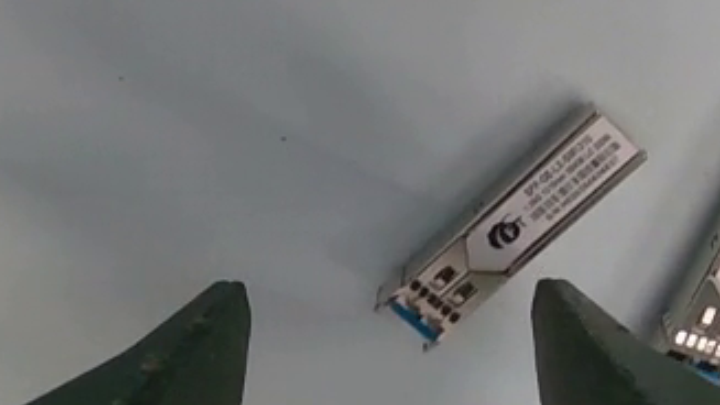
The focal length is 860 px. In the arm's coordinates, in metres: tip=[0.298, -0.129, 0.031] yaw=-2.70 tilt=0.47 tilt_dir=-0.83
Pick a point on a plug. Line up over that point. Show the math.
Plug: pixel (514, 230)
Going straight down, the gripper lands at: (402, 260)
Offset right in the image ≈ 0.021 m
Offset up in the image ≈ 0.008 m
Image right, in the arm's axes = (cos(yaw), sin(yaw)) = (cos(-2.70), sin(-2.70)) = (-0.904, -0.427)
Image up, in the arm's axes = (-sin(yaw), cos(yaw)) = (0.427, -0.904)
Move = offset right · image right + offset up · image up = 0.021 · (-0.904, -0.427) + 0.008 · (0.427, -0.904) = (-0.016, -0.016) m
Goal = tip + move = (0.298, -0.129) + (-0.016, -0.016) = (0.282, -0.145) m
Length of the move = √((-0.016)² + (-0.016)²) = 0.023 m
Lined up before the move (within 0.02 m)? 0.023 ≥ 0.02, so no
